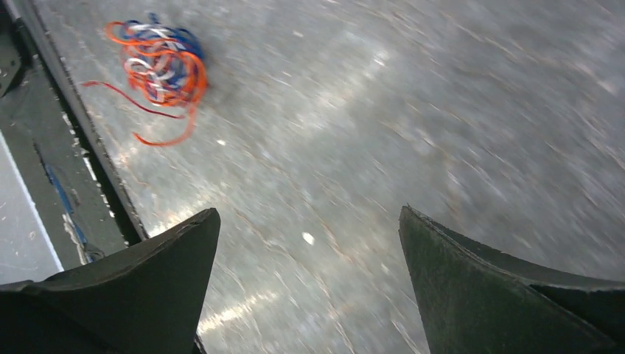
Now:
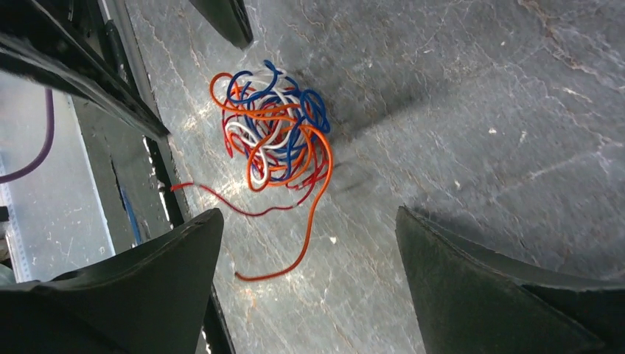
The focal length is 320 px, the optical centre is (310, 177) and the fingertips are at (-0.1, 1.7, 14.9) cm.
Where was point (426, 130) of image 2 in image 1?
[263, 44]
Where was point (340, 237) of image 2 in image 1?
[225, 138]
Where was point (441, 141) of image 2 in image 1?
[273, 49]
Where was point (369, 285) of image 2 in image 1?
[249, 166]
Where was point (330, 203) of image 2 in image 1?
[214, 115]
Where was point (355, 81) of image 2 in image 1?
[216, 23]
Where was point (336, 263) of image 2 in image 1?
[226, 159]
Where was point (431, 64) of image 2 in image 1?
[257, 1]
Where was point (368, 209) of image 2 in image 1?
[239, 110]
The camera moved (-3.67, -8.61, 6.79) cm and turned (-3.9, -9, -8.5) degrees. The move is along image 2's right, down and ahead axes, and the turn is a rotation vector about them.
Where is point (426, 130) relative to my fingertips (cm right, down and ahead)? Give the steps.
In image 1: (263, 44)
Lens distortion: small
Corrected for the turn = (263, 44) rotated by (3.9, 9, 8.5) degrees = (335, 17)
Parallax in y = 17 − 130 = -113 px
Pixels from centre = 17 − 177 = -160 px
Depth = (focal length × move down − pixels from centre × move ahead) / parallax = (320 × (-8.61) − (-160) × 6.79) / (-113) = (-2755.2 − (-1086.4)) / (-113) = -1668.8 / (-113) = 14.8 cm
Right of the camera = (x − centre x) × depth / focal length = (426 − 310) × 14.8 / 320 = 5.4 cm
Down from the camera = (y − centre y) × depth / focal length = (130 − 177) × 14.8 / 320 = -2.2 cm
Offset = (right, down, depth) − fingertips = (5.4, -2.2, 14.8) − (-0.1, 1.7, 14.9) = (5.5, -3.9, -0.1) cm
Between the fingers? no
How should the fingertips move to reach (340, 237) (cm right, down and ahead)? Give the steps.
In image 1: (225, 138)
Lens distortion: small
Corrected for the turn = (225, 138) rotated by (3.9, 9, 8.5) degrees = (284, 109)
Parallax in y = 109 − 237 = -128 px
Pixels from centre = 109 − 177 = -68 px
Depth = (focal length × move down − pixels from centre × move ahead) / parallax = (320 × (-8.61) − (-68) × 6.79) / (-128) = (-2755.2 − (-461.72)) / (-128) = -2293.48 / (-128) = 17.9 cm
Right of the camera = (x − centre x) × depth / focal length = (340 − 310) × 17.9 / 320 = 1.7 cm
Down from the camera = (y − centre y) × depth / focal length = (237 − 177) × 17.9 / 320 = 3.4 cm
Offset = (right, down, depth) − fingertips = (1.7, 3.4, 17.9) − (-0.1, 1.7, 14.9) = (1.8, 1.7, 3.0) cm
Between the fingers? no
